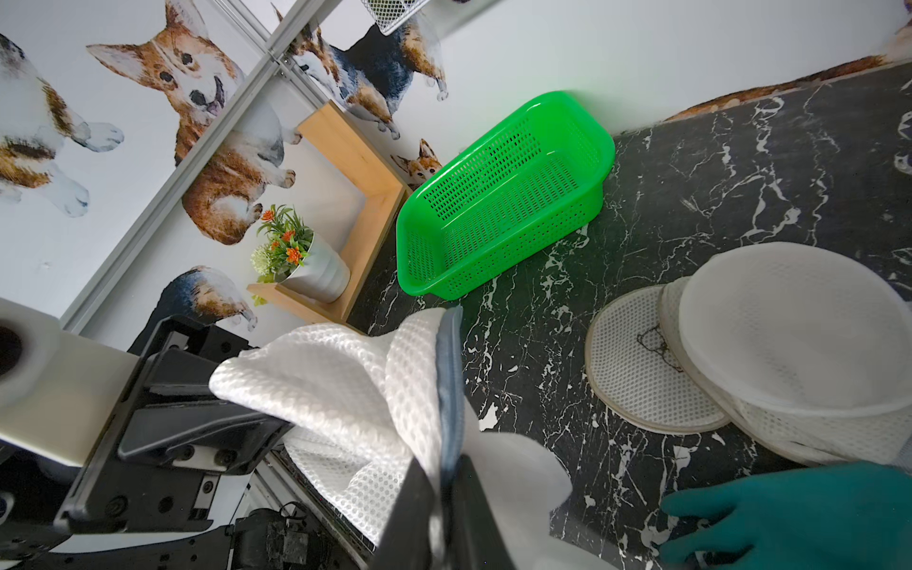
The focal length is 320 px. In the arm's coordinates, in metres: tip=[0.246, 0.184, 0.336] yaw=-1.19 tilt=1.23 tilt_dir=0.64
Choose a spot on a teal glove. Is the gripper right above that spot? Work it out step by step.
Teal glove: at (815, 533)
Spot straight below the gripper: (649, 539)
Gap right in the image ≈ 0.114 m
Gap up in the image ≈ 0.001 m
Image right, in the arm's axes = (cos(yaw), sin(yaw)) = (cos(-1.19), sin(-1.19)) = (0.372, -0.928)
Image up, in the arm's axes = (-sin(yaw), cos(yaw)) = (0.928, 0.372)
Move = gap right × image right + gap up × image up = 0.114 × (0.372, -0.928) + 0.001 × (0.928, 0.372) = (0.043, -0.105) m
Goal = tip + move = (0.246, 0.184) + (0.043, -0.105) = (0.289, 0.079) m
Distance to move = √(0.043² + (-0.105)²) = 0.113 m
Lined up (within 0.02 m)? 0.113 ≥ 0.02, so no
